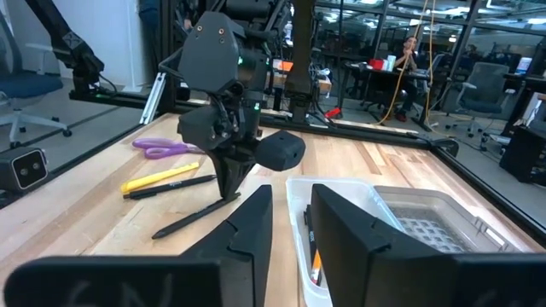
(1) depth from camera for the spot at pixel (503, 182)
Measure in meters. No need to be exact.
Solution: 2.7
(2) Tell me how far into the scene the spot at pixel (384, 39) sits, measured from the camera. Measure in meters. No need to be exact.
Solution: 3.8
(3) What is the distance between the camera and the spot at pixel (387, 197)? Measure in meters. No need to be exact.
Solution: 0.4
